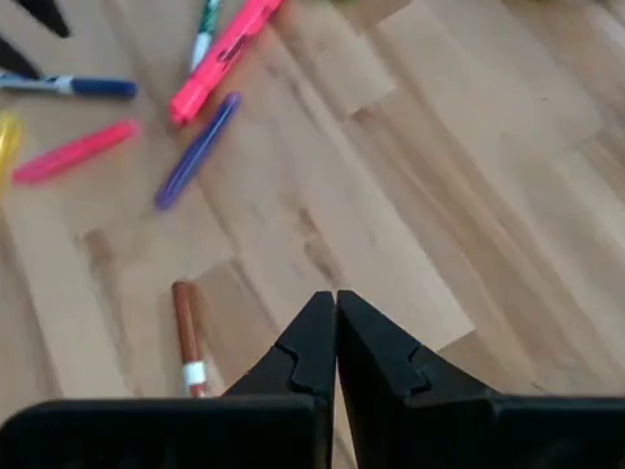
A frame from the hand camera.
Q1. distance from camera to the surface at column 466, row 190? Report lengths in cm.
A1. 24.2 centimetres

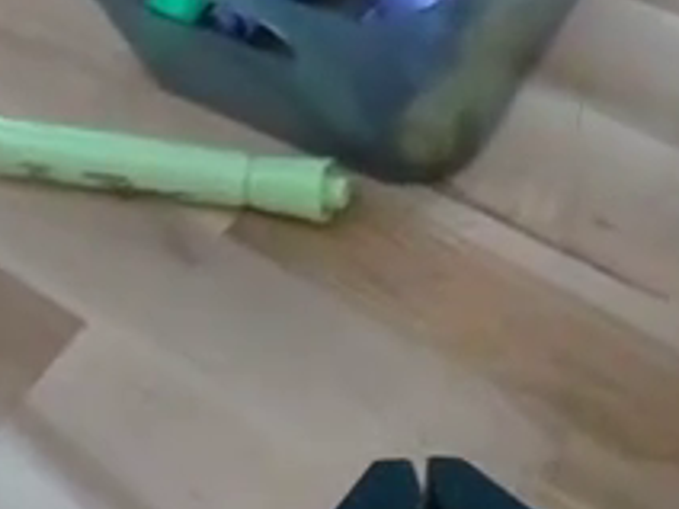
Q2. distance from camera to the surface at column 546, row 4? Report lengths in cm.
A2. 30.5 centimetres

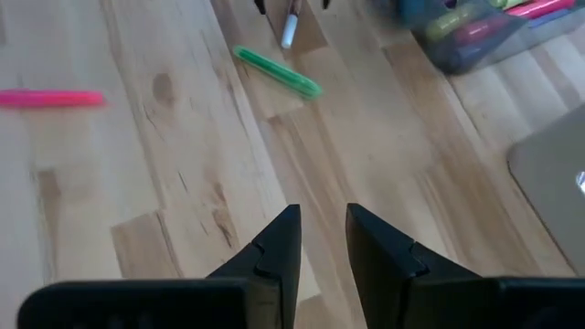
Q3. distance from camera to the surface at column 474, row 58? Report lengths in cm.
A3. 25.4 centimetres

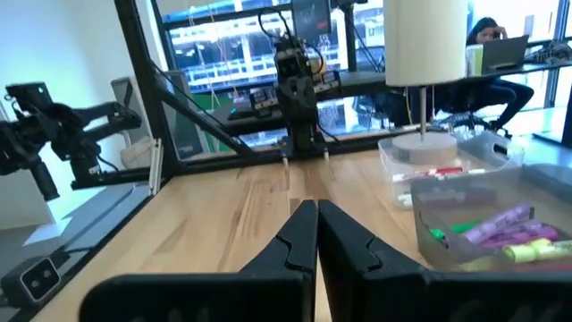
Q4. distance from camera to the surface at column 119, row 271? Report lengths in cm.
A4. 41.1 centimetres

